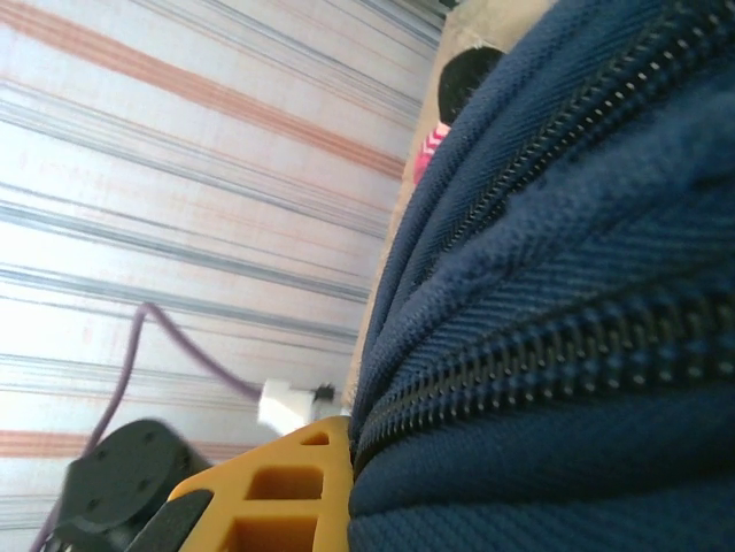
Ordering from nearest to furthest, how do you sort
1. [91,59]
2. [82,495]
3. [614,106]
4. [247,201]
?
[614,106] → [82,495] → [91,59] → [247,201]

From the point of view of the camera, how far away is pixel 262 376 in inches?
28.98

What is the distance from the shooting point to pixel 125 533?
0.216 meters

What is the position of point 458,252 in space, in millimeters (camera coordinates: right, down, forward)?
(14, -3, 65)

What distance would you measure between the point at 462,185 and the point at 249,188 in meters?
0.639

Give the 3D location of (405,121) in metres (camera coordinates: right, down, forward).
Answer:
(0.070, -0.257, 0.766)

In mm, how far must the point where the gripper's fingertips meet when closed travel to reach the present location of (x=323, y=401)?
154

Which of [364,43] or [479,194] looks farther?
[364,43]

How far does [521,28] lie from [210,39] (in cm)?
40.6

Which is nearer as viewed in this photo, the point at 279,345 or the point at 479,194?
the point at 479,194

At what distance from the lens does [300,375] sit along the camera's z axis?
0.766 meters

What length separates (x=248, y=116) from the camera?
2.140ft

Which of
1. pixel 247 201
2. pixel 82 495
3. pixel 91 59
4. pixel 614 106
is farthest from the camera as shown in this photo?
pixel 247 201

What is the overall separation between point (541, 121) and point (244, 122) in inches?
25.65

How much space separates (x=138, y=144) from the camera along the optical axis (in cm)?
59.5

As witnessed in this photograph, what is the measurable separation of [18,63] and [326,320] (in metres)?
0.529

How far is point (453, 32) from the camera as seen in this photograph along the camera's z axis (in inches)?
26.78

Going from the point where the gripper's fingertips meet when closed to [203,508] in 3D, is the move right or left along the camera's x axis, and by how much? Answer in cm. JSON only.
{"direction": "left", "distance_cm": 2.2}

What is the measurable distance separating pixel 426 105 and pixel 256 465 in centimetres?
70.2

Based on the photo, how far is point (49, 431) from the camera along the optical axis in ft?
2.004

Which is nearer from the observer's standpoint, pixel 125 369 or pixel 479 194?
pixel 479 194

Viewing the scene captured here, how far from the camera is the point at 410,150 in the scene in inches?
28.26

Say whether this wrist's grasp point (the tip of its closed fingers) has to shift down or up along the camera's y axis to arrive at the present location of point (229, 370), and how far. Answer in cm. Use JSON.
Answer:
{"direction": "down", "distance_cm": 11.9}

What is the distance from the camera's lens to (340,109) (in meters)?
0.712

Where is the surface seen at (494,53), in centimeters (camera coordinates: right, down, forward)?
(13.6, -23.0, 47.1)

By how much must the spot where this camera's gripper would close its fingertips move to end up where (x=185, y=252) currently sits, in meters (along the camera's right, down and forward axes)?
(-0.258, -0.064, 0.554)

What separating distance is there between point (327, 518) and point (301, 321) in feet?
2.298
